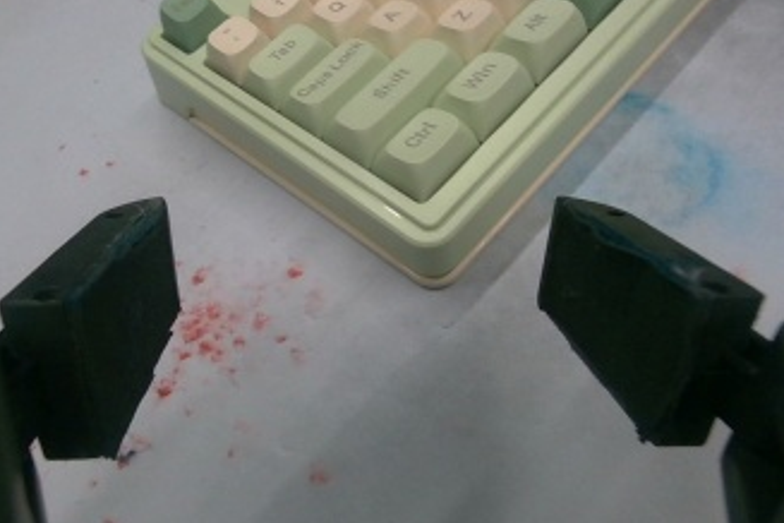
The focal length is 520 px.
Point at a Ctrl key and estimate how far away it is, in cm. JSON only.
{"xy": [423, 154], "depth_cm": 12.7}
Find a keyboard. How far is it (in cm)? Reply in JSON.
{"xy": [406, 92], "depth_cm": 13.7}
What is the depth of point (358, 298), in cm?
14.6
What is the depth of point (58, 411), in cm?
7.4
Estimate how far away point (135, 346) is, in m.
0.088
